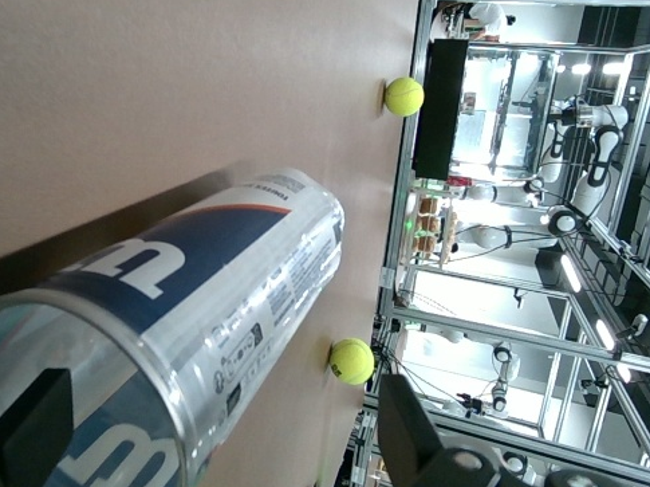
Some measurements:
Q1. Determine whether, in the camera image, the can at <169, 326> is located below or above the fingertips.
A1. above

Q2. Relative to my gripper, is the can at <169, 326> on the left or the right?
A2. left

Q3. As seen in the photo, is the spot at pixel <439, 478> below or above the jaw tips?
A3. below

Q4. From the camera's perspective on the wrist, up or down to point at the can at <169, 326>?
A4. up

